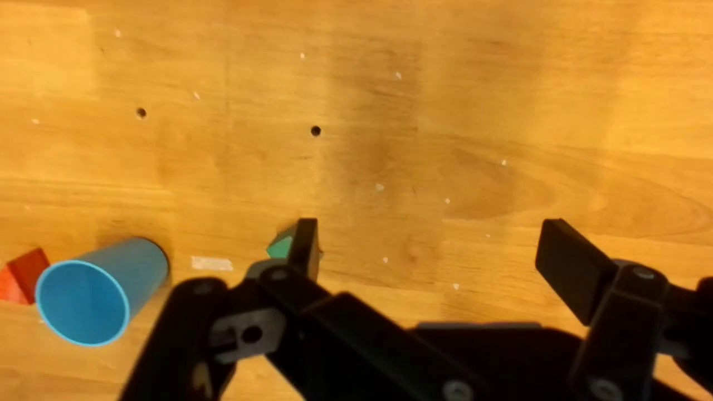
Guess how far the spot at column 254, row 72 is from the lens. Report lengths in inches. Tell me briefly. It's about 13.9in away.
How far is the pale strip located at column 211, row 263 from me, looking through this camera (inches)? Tell me briefly. Roughly 15.8in.
